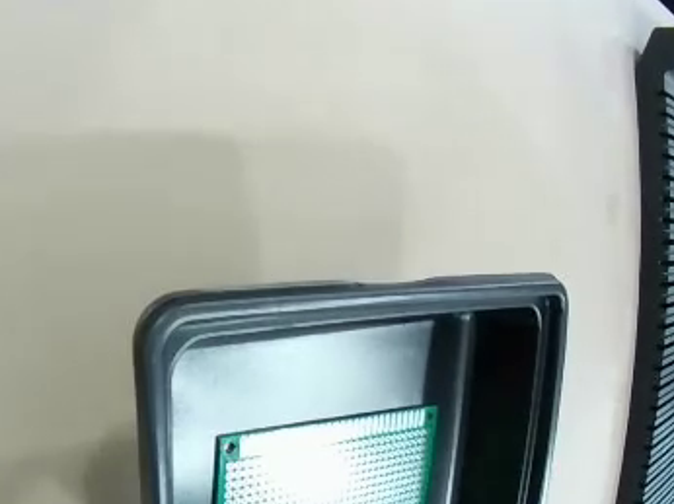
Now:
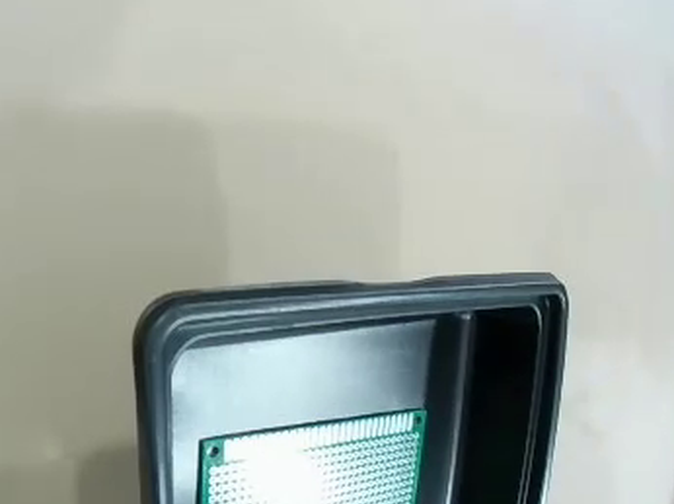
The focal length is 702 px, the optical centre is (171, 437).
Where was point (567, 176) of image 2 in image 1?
[380, 182]
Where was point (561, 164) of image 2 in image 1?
[368, 166]
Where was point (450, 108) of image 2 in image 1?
[125, 108]
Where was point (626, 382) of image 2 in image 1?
hidden
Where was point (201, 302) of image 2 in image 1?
on the gripper
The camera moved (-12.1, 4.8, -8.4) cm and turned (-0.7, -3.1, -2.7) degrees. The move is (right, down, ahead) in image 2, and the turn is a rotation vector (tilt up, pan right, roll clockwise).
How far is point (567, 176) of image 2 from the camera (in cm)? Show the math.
Same point in image 1: (380, 182)
Lens distortion: too large to triangulate
Depth by eye ≈ 32.7 cm
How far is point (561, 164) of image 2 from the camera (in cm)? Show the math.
Same point in image 1: (368, 166)
Lens distortion: too large to triangulate
Depth by eye ≈ 32.3 cm
